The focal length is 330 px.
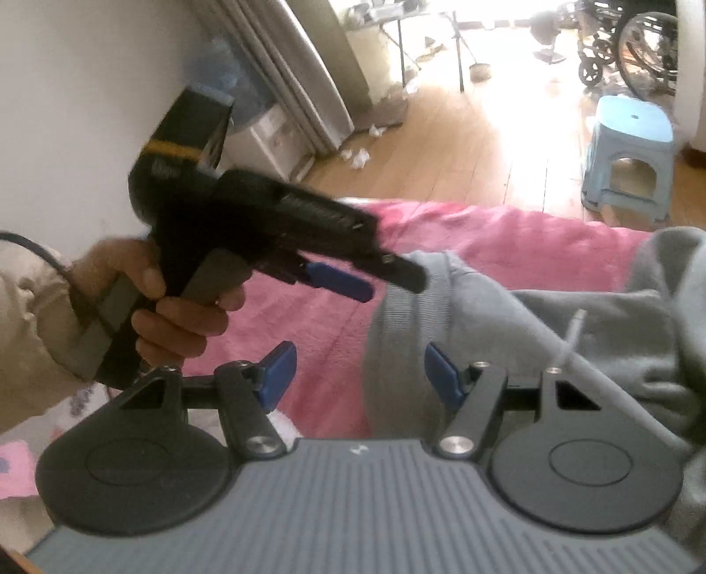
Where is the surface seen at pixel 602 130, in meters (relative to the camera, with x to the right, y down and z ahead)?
(0.623, -0.382, 0.614)

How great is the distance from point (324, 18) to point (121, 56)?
916 millimetres

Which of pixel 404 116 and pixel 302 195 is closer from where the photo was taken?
pixel 302 195

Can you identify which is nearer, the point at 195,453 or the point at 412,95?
the point at 195,453

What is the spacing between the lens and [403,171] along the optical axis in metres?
1.199

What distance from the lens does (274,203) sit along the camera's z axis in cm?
14.7

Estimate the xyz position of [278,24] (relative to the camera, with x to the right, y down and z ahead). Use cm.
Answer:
(-32.1, -101.5, 100.6)

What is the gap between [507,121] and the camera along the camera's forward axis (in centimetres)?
115.6

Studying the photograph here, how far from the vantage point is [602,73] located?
1.022m

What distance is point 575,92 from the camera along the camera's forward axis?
43.76 inches

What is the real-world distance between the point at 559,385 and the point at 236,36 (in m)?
1.478

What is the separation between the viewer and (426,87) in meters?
1.565

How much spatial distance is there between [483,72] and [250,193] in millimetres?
1788

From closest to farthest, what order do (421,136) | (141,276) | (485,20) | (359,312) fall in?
(141,276)
(359,312)
(421,136)
(485,20)

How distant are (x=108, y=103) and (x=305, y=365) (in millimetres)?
1315

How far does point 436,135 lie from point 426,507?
55.59 inches

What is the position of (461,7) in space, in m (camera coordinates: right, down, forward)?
(0.450, -1.197, 1.037)

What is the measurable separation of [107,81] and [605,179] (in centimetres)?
171.0

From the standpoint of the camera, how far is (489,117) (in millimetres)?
1213

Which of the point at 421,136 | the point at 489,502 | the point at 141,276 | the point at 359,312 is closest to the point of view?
the point at 489,502

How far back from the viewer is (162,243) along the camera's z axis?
160mm

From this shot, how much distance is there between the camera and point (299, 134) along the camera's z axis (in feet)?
4.521

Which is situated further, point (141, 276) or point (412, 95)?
point (412, 95)
